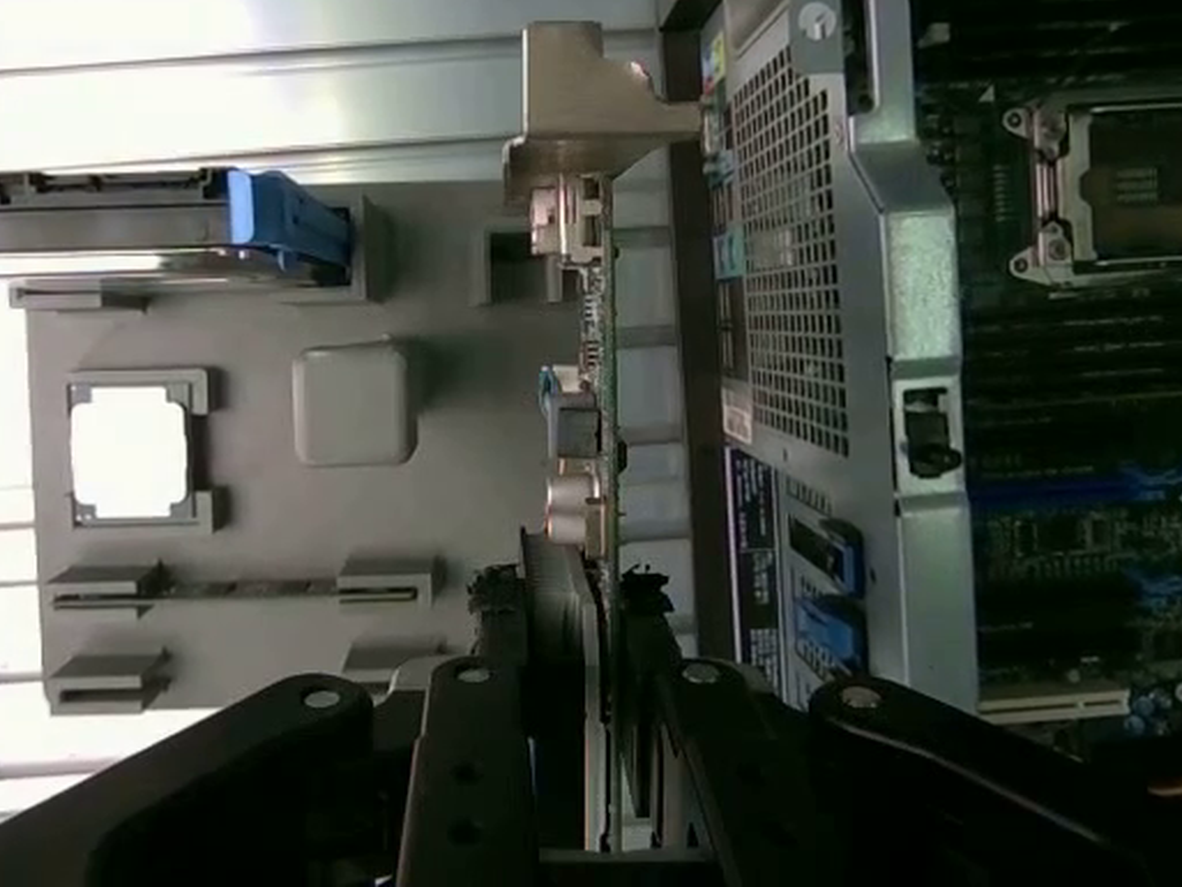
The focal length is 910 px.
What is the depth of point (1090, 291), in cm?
34.7
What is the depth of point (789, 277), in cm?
26.4
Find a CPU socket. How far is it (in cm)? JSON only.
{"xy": [1137, 167], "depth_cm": 34.5}
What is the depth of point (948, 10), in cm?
33.6
